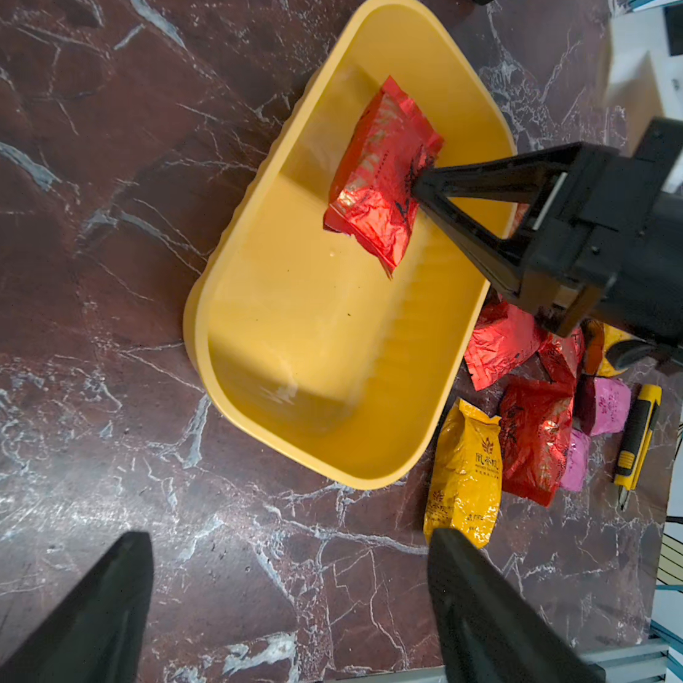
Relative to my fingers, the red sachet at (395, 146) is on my right.
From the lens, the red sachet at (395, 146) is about 22.8 cm away.
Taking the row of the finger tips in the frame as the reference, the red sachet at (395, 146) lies above it.
